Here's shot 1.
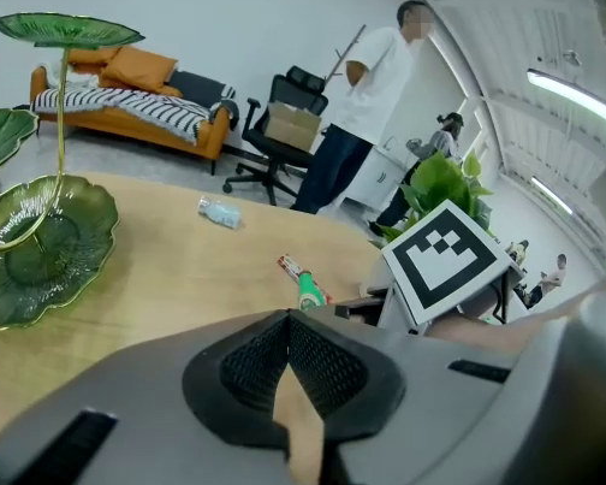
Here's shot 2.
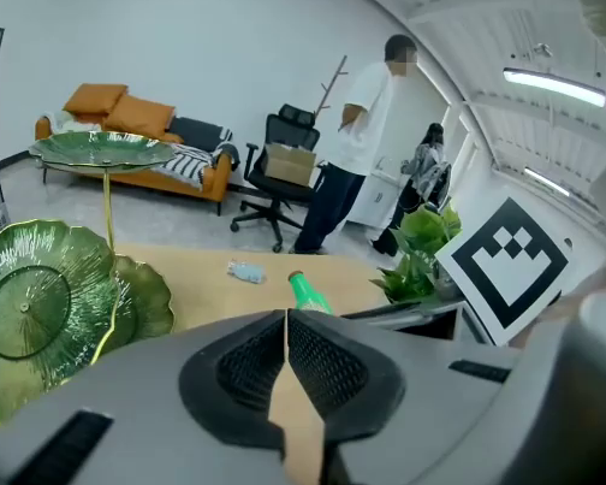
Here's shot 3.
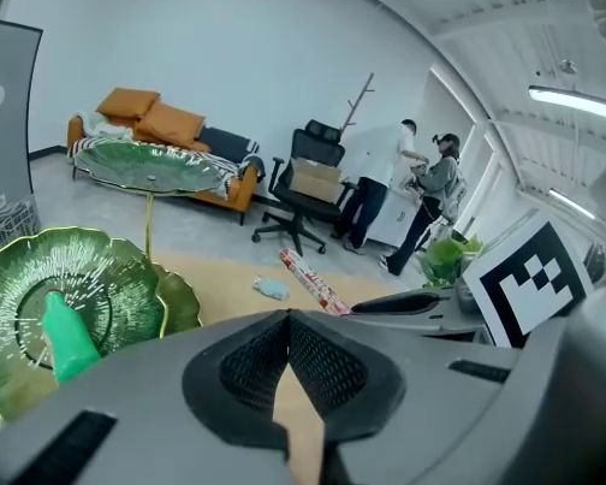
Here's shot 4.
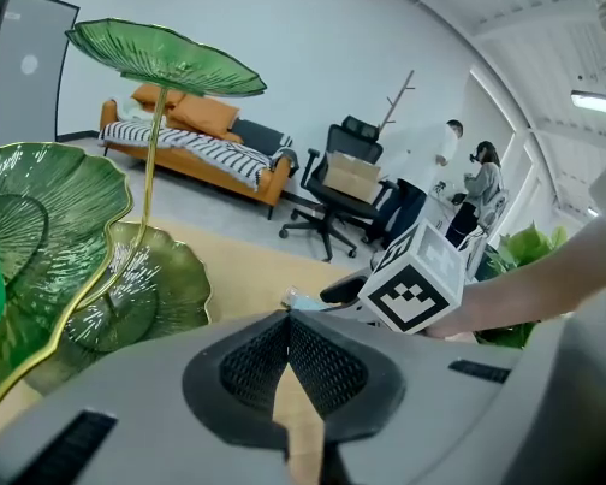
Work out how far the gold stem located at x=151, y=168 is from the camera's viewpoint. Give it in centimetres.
Looks like 13.5 centimeters.
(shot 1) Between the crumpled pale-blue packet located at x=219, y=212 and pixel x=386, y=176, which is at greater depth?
I'd go with pixel x=386, y=176.
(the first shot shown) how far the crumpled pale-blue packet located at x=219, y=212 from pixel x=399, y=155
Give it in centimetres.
It comes to 274.3 centimeters.
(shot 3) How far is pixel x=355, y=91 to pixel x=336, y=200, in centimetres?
Roughly 128.2 centimeters.
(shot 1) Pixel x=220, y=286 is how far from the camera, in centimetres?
About 24.6 centimeters.
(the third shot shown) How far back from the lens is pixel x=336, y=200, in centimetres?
Somewhere near 143.5 centimeters.
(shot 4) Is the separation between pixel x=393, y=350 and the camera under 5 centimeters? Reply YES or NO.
NO
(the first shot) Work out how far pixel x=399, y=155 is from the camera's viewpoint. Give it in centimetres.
Estimated at 227.1 centimeters.
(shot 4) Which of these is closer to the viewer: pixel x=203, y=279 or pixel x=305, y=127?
Pixel x=203, y=279 is in front.
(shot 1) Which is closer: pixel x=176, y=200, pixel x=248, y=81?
Looks like pixel x=176, y=200.
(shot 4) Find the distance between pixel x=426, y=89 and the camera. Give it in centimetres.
About 133.4 centimeters from the camera.
